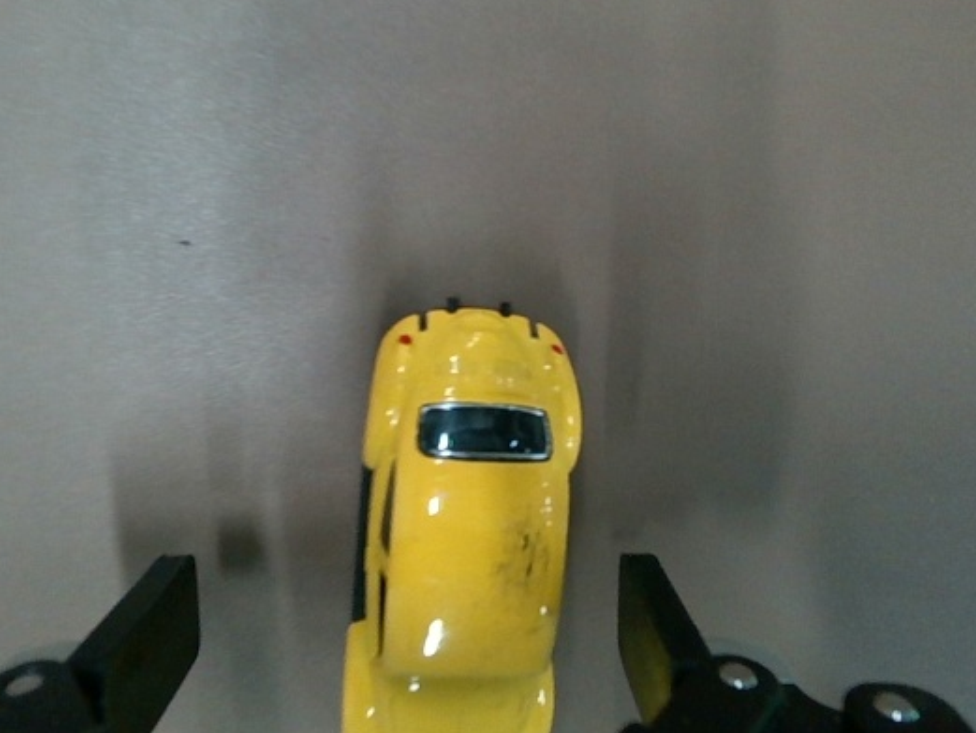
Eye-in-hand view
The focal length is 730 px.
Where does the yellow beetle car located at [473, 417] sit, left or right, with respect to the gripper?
Right.
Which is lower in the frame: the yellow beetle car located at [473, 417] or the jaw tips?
The jaw tips.
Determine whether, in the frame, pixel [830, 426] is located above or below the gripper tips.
Above.
